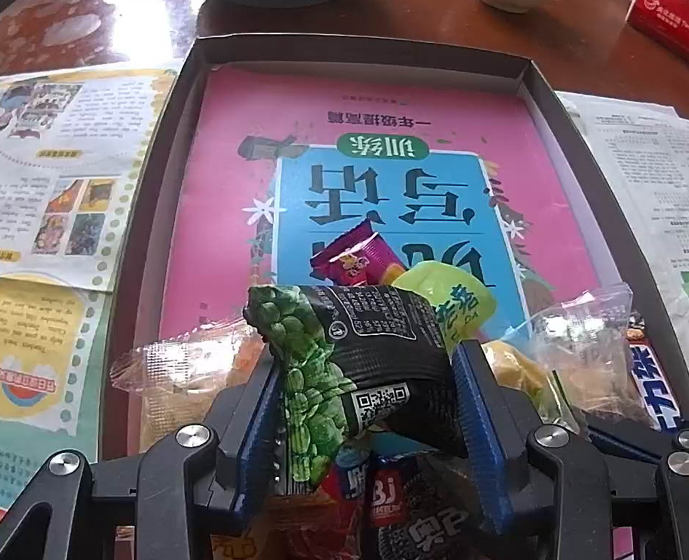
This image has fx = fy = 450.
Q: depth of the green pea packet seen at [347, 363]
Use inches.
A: Around 3.9 in.
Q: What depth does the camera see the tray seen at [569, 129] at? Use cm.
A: 22.9 cm.
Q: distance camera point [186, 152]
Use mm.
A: Its depth is about 222 mm.
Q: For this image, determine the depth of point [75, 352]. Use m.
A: I'd say 0.177 m.
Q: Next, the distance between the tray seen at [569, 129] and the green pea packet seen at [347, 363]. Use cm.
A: 21.2 cm or so.
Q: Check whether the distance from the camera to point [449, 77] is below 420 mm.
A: yes
